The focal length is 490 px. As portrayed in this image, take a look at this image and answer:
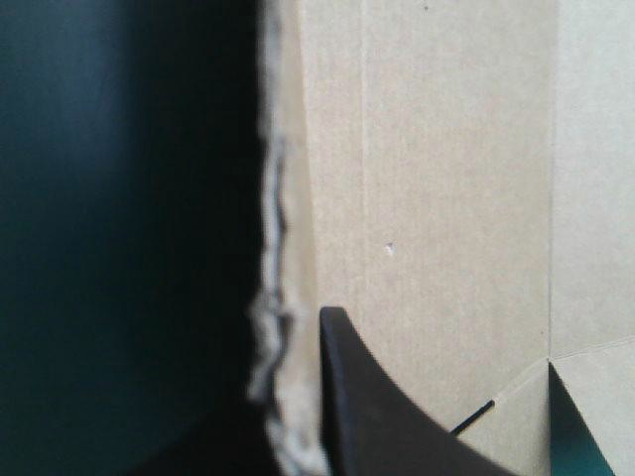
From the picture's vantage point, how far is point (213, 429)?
6.9 centimetres

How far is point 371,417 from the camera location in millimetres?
72

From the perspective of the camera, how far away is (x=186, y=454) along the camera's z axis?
0.062 metres

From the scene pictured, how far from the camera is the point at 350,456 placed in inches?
2.43

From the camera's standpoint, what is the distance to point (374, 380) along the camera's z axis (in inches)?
3.31

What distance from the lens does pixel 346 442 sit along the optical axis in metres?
0.066

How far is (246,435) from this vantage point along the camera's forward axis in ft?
0.219

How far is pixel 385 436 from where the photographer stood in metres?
0.067

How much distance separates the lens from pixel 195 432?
68mm

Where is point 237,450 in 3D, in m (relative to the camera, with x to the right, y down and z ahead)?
(-0.010, 0.030, 0.063)
